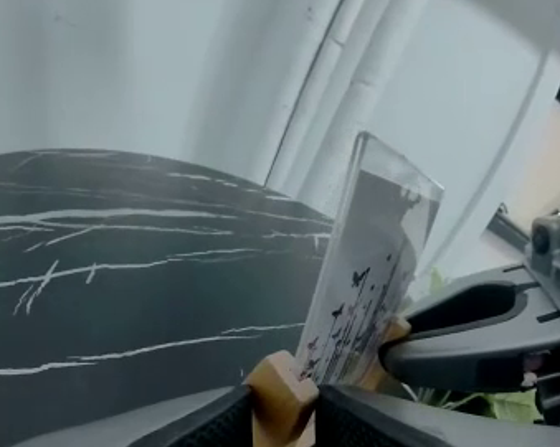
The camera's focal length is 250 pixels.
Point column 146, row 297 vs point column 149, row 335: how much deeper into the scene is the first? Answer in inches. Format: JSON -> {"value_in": 1.0}
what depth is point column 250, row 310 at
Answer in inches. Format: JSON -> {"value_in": 7.3}
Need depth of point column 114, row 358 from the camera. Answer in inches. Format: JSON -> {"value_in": 4.3}
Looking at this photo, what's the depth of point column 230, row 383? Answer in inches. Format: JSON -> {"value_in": 4.9}
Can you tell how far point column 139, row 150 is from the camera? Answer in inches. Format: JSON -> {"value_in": 23.7}
